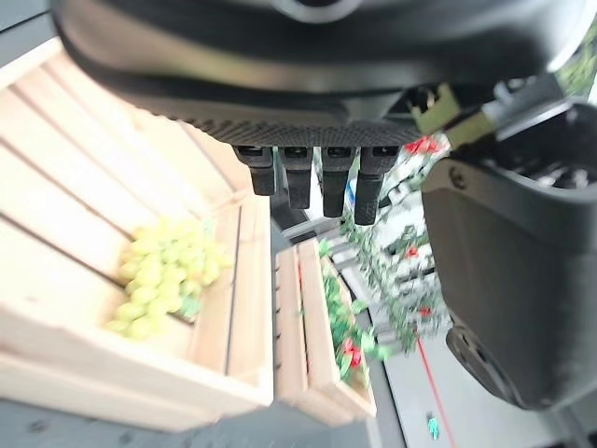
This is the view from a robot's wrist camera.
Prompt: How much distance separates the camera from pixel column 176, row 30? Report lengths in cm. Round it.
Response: 5 centimetres.

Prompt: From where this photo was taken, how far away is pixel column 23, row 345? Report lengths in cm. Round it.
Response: 18 centimetres.

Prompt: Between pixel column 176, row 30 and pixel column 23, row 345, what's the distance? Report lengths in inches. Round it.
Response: 10 inches.

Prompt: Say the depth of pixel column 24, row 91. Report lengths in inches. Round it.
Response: 12 inches.

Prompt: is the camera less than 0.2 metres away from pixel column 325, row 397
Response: No.

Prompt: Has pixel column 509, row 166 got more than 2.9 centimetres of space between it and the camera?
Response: Yes.

